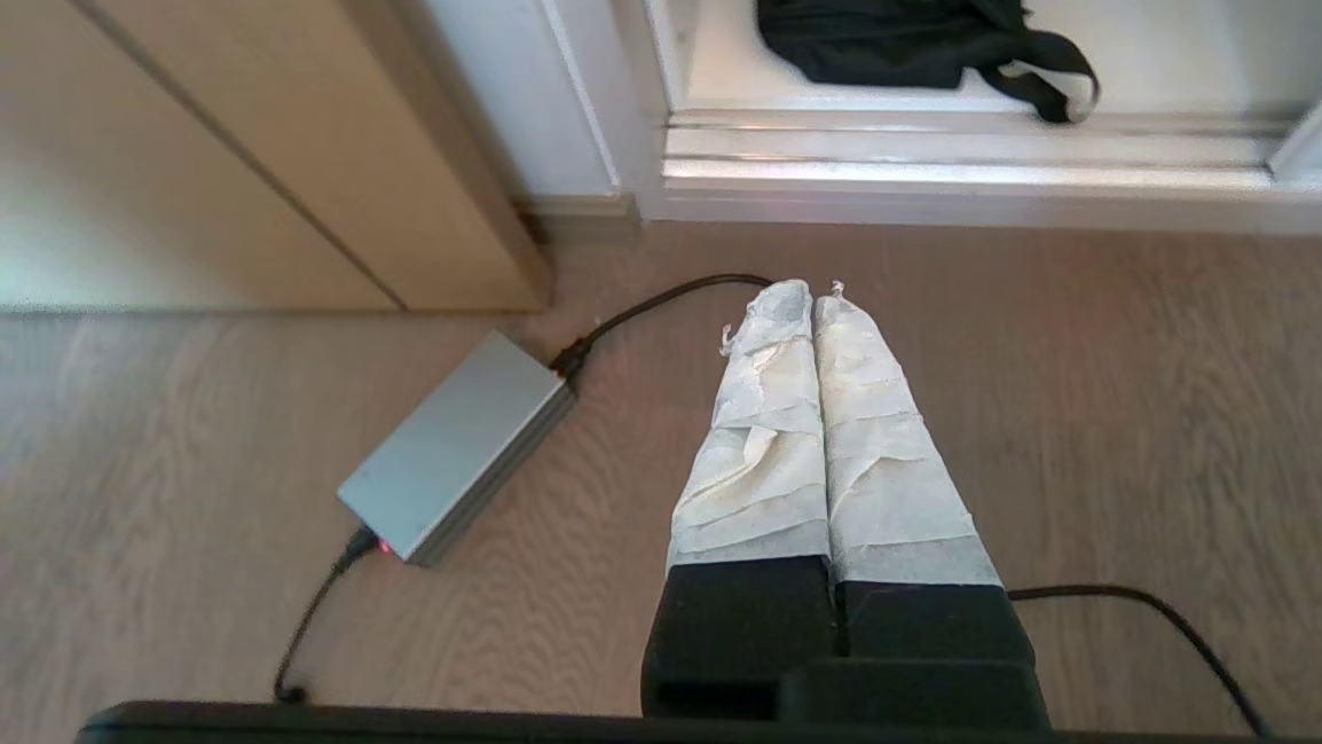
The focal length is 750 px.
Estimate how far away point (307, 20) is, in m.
0.44
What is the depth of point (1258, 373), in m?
0.75
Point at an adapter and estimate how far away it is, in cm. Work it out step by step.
Pixel: (419, 487)
Endpoints: (377, 534), (539, 363)
Size in the image = √((539 - 377)² + (534 - 363)²) = 236 px
Actual size ≈ 21.7 cm
Distance from the camera = focal length · actual size / size in the image = 750 · 21.7 / 236 = 69.0 cm
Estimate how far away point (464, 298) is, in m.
0.79
